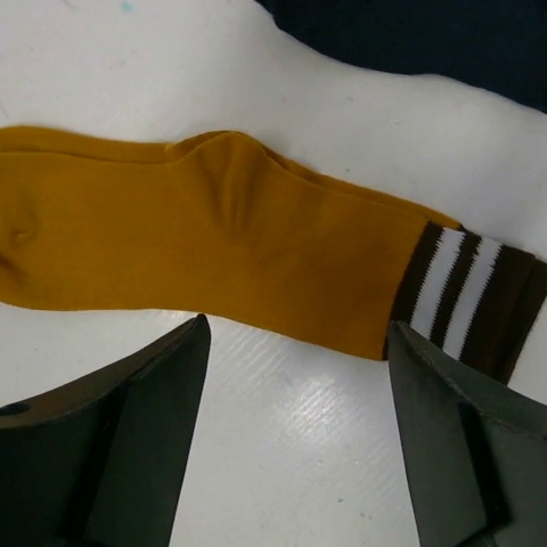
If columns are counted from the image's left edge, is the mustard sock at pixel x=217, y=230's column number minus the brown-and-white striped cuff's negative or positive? Negative.
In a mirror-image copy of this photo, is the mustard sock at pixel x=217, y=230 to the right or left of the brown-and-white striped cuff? Right.
